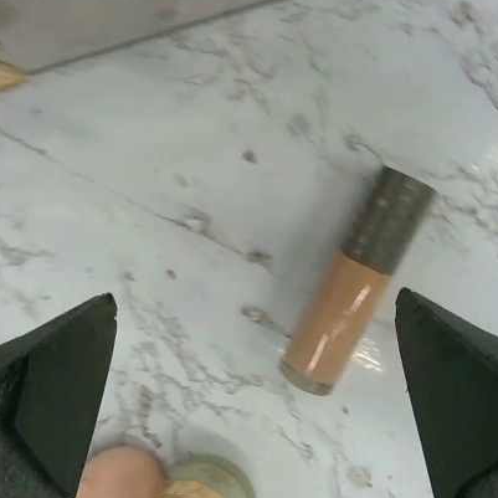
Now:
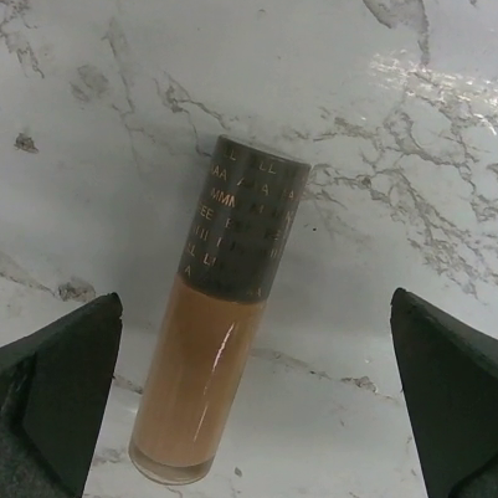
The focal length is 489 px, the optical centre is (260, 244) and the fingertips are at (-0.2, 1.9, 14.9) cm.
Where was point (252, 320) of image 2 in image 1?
[382, 286]
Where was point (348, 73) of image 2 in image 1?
[470, 139]
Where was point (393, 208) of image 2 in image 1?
[490, 232]
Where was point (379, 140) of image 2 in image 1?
[486, 185]
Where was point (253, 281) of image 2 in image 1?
[388, 261]
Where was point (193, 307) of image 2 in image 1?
[346, 268]
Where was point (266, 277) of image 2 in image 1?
[397, 259]
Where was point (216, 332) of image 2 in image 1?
[358, 288]
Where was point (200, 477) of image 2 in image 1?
[326, 393]
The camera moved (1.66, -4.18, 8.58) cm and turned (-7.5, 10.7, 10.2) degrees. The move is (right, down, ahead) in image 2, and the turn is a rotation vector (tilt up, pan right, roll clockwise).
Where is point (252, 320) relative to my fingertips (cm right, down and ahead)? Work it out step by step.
In image 1: (382, 286)
Lens distortion: small
Corrected for the turn = (382, 286) rotated by (7.5, -10.7, -10.2) degrees = (288, 208)
Shift in y = 208 − 320 = -112 px
Pixels from centre = 208 − 244 = -36 px
Depth = (focal length × move down − pixels from centre × move ahead) ÷ shift = (489 × (-4.18) − (-36) × 8.58) ÷ (-112) = (-2044.02 − (-308.88)) ÷ (-112) = -1735.14 ÷ (-112) = 15.5 cm
Right of the camera = (x − centre x) × depth ÷ focal length = (252 − 260) × 15.5 ÷ 489 = -0.3 cm
Down from the camera = (y − centre y) × depth ÷ focal length = (320 − 244) × 15.5 ÷ 489 = 2.4 cm
From the fingertips = (right, down, depth) − fingertips = (-0.3, 2.4, 15.5) − (-0.2, 1.9, 14.9) = (-0.1, 0.5, 0.6) cm
Would the fingertips close on that exact spot? yes
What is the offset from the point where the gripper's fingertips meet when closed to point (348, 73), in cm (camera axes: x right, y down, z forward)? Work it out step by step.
In image 1: (470, 139)
Lens distortion: small
Corrected for the turn = (470, 139) rotated by (7.5, -10.7, -10.2) degrees = (349, 50)
Shift in y = 50 − 73 = -23 px
Pixels from centre = 50 − 244 = -194 px
Depth = (focal length × move down − pixels from centre × move ahead) ÷ shift = (489 × (-4.18) − (-194) × 8.58) ÷ (-23) = (-2044.02 − (-1664.52)) ÷ (-23) = -379.5 ÷ (-23) = 16.5 cm
Right of the camera = (x − centre x) × depth ÷ focal length = (348 − 260) × 16.5 ÷ 489 = 3.0 cm
Down from the camera = (y − centre y) × depth ÷ focal length = (73 − 244) × 16.5 ÷ 489 = -5.8 cm
From the fingertips = (right, down, depth) − fingertips = (3.0, -5.8, 16.5) − (-0.2, 1.9, 14.9) = (3.2, -7.7, 1.6) cm
Would the fingertips close on that exact spot? no
